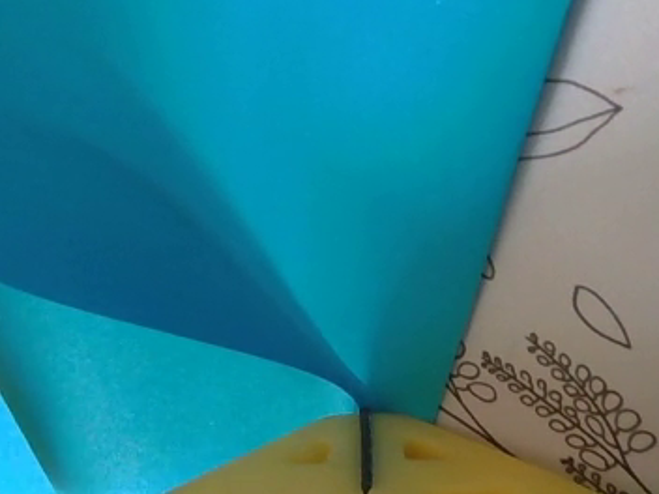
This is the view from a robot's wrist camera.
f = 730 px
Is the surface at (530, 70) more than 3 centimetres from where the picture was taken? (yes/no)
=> yes
